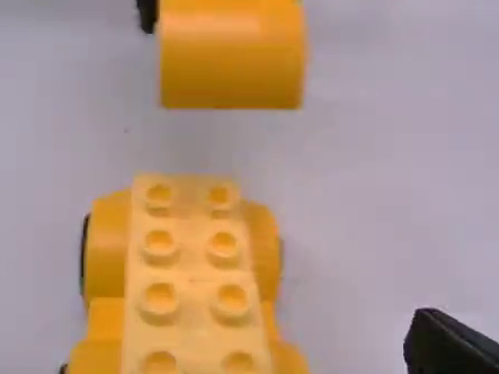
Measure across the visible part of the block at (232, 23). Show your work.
True size ≈ 3.1 cm
Edges: (158, 23), (303, 23)
Apparent size = 303 − 158 = 145 px
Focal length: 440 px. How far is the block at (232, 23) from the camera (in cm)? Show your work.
Distance from the camera = focal length × true size / apparent size = 440 × 3.1 / 145 = 9.4 cm
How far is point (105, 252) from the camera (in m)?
0.121
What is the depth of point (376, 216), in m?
0.184
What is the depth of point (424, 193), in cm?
19.8
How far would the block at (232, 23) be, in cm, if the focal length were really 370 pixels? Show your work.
Distance from the camera = focal length × true size / apparent size = 370 × 3.1 / 145 = 7.9 cm
